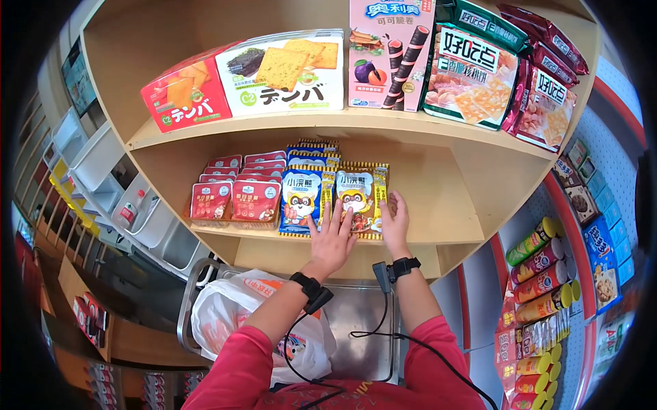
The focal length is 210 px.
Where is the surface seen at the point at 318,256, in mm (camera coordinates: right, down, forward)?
(-30, 115, 433)

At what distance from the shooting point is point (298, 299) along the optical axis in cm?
36.0

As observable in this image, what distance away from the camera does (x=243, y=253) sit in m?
0.777

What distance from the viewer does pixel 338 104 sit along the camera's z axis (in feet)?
0.750

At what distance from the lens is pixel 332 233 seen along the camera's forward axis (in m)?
0.443

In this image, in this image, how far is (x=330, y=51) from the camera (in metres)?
0.176

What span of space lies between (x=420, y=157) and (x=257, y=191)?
0.515 m

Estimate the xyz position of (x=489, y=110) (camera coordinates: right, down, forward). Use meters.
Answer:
(0.204, -0.119, 0.198)

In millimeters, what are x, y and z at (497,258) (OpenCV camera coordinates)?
(589, 203, 558)

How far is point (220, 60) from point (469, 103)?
0.302 metres

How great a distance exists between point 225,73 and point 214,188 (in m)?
0.395

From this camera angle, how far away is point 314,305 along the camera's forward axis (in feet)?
1.293

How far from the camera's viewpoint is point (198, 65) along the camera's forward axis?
0.568 feet

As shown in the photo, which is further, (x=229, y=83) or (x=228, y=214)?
(x=228, y=214)

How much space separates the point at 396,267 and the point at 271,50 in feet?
1.392

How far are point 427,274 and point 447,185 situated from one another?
372 millimetres

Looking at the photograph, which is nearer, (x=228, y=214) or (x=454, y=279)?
(x=228, y=214)

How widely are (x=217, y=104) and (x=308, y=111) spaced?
0.400 feet

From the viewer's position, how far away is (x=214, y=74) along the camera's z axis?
18.6cm

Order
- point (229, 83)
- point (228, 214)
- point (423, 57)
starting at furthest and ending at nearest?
1. point (228, 214)
2. point (229, 83)
3. point (423, 57)

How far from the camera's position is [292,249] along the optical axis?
740 mm

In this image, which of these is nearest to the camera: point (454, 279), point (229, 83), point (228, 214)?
point (229, 83)
